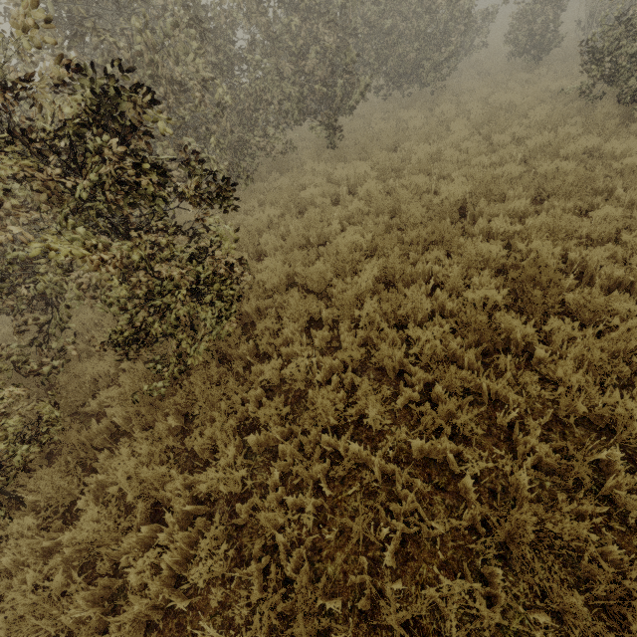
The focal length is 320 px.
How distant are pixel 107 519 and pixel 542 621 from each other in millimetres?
4068

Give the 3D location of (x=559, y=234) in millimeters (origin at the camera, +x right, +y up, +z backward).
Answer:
(3872, 1349, -5109)

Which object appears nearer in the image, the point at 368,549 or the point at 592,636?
the point at 592,636

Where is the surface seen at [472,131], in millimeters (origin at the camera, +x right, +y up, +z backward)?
(4575, 5553, -9477)

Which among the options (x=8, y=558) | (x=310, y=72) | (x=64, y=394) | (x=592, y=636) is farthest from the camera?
(x=310, y=72)

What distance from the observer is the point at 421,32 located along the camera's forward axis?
11414 mm

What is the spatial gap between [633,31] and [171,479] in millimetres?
12808

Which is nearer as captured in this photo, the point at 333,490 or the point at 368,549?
the point at 368,549

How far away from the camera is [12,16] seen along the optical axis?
73.7 inches

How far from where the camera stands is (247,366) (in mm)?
5047

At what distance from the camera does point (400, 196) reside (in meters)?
7.11

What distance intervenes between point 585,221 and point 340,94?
8258 mm

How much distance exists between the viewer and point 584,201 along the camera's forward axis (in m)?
6.32

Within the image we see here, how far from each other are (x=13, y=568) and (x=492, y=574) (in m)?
4.66

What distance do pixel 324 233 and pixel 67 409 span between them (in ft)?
18.5

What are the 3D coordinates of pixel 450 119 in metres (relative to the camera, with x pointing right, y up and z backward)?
(4.43, 6.67, -10.70)

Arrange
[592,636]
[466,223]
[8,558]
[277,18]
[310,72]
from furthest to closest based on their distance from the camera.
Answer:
[310,72]
[277,18]
[466,223]
[8,558]
[592,636]

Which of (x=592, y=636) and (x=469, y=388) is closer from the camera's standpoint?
(x=592, y=636)

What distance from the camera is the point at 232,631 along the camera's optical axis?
278 centimetres

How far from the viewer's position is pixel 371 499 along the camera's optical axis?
336cm

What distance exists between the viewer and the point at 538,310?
445 centimetres

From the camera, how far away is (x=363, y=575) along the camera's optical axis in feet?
8.77

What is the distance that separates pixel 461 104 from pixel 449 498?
14.0m
